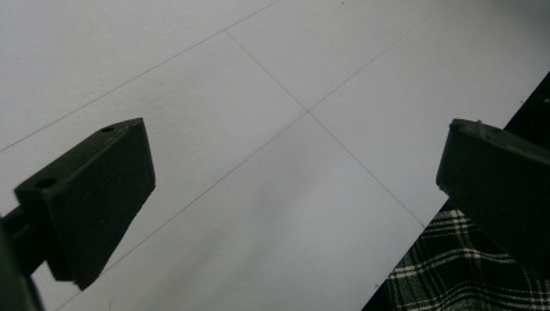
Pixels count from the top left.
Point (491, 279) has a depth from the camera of 21 cm.
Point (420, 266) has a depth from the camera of 23 cm.
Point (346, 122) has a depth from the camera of 20 cm.
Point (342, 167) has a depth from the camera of 19 cm.
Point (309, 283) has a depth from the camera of 16 cm.
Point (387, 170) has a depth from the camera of 19 cm.
